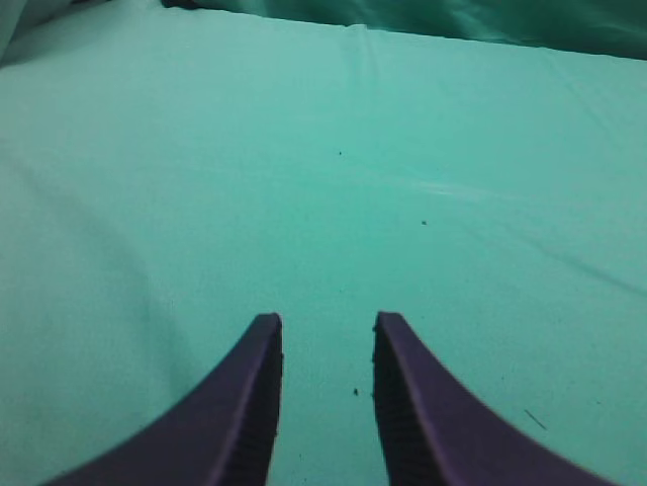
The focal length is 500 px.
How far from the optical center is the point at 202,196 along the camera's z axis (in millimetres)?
362

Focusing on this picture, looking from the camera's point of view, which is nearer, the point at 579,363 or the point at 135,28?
the point at 579,363

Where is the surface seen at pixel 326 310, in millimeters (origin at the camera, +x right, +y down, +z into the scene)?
(1, 49, 291)

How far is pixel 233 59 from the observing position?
531 millimetres

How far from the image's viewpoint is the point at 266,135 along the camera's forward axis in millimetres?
430

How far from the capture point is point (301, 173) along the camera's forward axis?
1.286ft

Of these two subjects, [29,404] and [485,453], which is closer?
[485,453]

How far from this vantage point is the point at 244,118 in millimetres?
446

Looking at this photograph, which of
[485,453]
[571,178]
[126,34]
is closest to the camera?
[485,453]

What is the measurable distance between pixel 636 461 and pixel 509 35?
1.799 ft

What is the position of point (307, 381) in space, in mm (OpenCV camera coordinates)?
(-8, 80, 257)

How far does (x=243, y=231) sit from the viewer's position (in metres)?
0.338

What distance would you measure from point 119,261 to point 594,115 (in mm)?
467

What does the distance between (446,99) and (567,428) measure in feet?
1.146

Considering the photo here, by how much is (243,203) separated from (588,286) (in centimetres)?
23.9

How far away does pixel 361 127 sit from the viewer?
452mm

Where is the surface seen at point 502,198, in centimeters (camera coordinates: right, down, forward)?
(13.9, -2.1, 38.7)

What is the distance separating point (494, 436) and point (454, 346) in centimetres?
21.6

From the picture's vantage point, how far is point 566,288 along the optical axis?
0.322 metres

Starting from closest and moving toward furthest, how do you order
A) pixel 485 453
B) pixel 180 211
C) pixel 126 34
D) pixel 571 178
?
pixel 485 453, pixel 180 211, pixel 571 178, pixel 126 34

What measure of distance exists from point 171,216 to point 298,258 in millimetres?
96

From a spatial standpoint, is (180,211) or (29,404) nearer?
(29,404)

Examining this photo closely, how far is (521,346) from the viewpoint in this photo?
282mm
